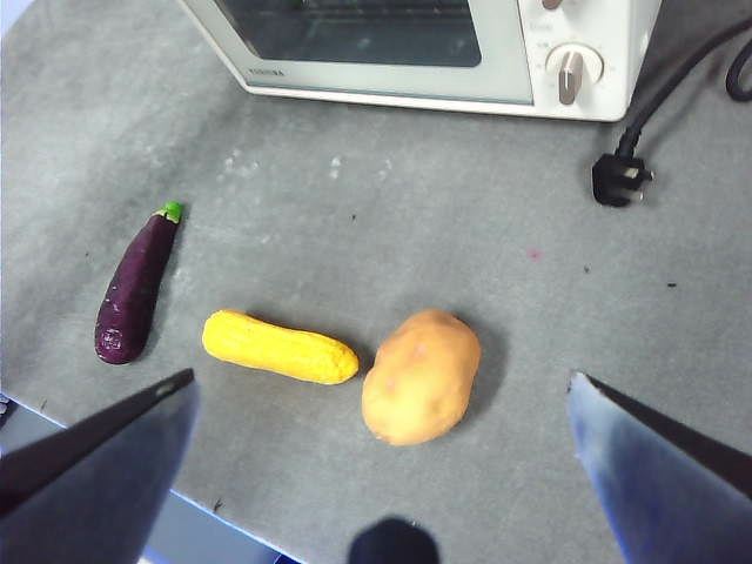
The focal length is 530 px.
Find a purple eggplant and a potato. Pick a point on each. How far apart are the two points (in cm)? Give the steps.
Purple eggplant: at (126, 311), depth ≈ 45.3 cm
Potato: at (418, 382), depth ≈ 31.4 cm
Gap in the image plane ≈ 24.3 cm
Depth gap = 45.3 − 31.4 = 13.9 cm
Straight-line distance = √(gap in the image plane² + depth gap²) = √(24.3² + 13.9²) = 28.0 cm
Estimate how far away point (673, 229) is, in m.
0.360
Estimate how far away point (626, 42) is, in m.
0.319
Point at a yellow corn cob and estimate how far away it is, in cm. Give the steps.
Pixel: (247, 341)
Edge pixels: (274, 370), (286, 328)
Apparent size = √((286 − 274)² + (370 − 328)²) = 44 px
Real size ≈ 3.2 cm
Distance = focal length × real size ÷ apparent size = 530 × 3.2 ÷ 44 = 38.5 cm
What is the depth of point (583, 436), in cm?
12.3
